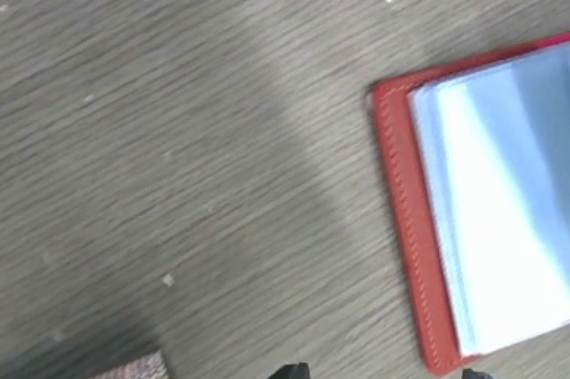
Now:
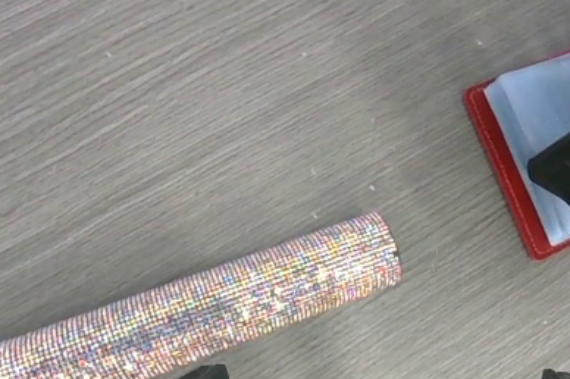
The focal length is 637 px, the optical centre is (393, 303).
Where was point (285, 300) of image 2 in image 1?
out of view
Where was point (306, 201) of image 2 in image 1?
[36, 313]
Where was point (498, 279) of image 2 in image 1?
out of view
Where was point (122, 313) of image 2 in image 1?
out of view
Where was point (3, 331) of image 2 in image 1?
out of view
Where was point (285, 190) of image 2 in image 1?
out of view
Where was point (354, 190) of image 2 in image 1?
[133, 287]
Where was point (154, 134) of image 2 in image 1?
out of view
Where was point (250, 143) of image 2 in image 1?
out of view
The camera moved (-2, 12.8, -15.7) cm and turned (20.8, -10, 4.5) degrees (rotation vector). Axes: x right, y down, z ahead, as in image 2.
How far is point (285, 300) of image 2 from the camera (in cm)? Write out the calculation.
In image 1: out of view, so can't triangulate
Depth by eye ≈ 29.5 cm
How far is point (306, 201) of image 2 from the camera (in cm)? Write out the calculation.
In image 1: (36, 313)
Lens distortion: small
Without the rotation = (36, 313) rotated by (-20.8, 10, -4.5) degrees = (160, 571)
Disparity in y = 571 - 201 = 370 px
Pixels from centre = 571 - 303 = 268 px
Depth = (focal length · move down - pixels from centre · move ahead) / disparity = (637 · 12.8 - 268 · (-15.7)) / 370 = (8153.6 - (-4207.6)) / 370 = 12361.2 / 370 = 33.4 cm
